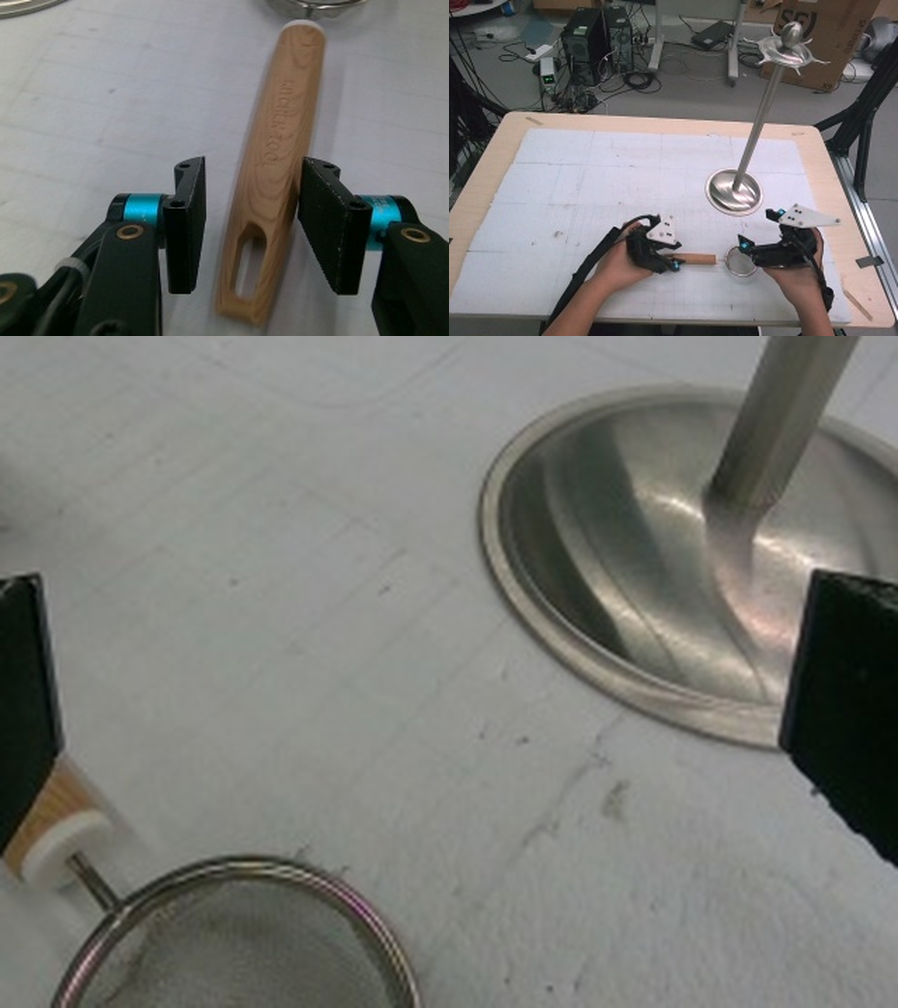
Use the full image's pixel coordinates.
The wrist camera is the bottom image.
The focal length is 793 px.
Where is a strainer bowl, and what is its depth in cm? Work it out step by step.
Pixel: (237, 937)
Edge pixels: (95, 931), (391, 931)
Apparent size = 391 - 95 = 296 px
True size: about 6.2 cm
Distance = focal length * true size / apparent size = 793 * 6.2 / 296 = 16.6 cm
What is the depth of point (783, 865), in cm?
16.9
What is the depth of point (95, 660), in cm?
21.7
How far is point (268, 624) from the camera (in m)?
0.22
